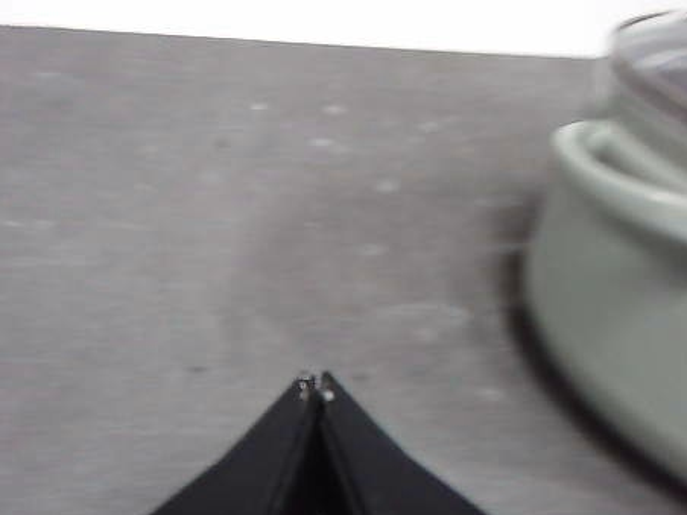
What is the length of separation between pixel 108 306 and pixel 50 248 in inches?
2.53

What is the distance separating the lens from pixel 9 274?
1.144 feet

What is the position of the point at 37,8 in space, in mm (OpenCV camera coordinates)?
(-317, -258, 705)

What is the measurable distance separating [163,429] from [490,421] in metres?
0.137

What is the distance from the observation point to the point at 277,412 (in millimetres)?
111

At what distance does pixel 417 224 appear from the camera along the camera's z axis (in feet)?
1.439

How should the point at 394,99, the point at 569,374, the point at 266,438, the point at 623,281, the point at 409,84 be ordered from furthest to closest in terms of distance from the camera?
1. the point at 409,84
2. the point at 394,99
3. the point at 569,374
4. the point at 623,281
5. the point at 266,438

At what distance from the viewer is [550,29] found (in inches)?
31.20

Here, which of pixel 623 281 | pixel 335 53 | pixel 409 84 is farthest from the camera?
pixel 335 53

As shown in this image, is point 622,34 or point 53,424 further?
point 622,34

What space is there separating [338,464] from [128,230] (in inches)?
12.82

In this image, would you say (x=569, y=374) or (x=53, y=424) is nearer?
(x=53, y=424)

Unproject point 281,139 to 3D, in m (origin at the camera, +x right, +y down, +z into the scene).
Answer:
(-0.047, -0.092, 0.529)

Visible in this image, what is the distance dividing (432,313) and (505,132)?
276mm

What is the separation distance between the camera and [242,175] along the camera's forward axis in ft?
1.541

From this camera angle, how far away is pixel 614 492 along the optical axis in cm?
27.5

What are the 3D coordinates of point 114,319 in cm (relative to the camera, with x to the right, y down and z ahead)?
(-11.0, 3.0, 32.9)

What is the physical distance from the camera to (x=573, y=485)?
0.904ft

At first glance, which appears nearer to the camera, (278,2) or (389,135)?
(389,135)

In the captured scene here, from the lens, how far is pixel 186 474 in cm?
25.9

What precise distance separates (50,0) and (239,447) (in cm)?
73.2

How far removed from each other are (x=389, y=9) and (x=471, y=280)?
464 millimetres

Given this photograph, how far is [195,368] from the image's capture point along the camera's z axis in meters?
0.307
